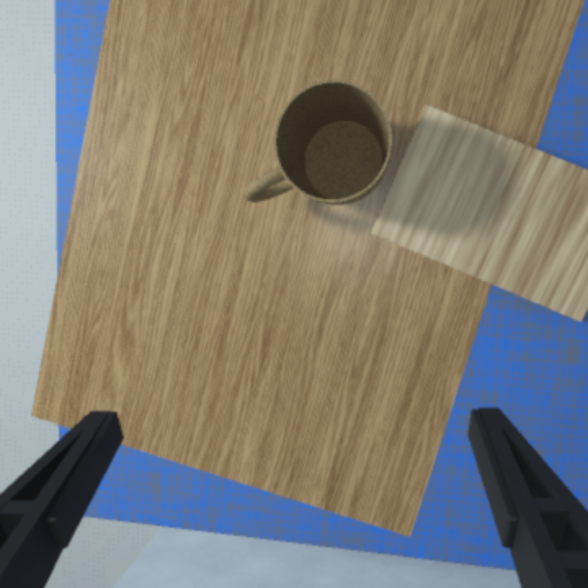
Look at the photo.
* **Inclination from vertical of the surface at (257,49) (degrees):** 90
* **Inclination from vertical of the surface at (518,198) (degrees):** 90
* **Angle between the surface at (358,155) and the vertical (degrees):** 90
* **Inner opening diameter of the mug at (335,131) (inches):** 3.0
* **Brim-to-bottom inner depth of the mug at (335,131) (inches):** 3.4
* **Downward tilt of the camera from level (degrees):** 78
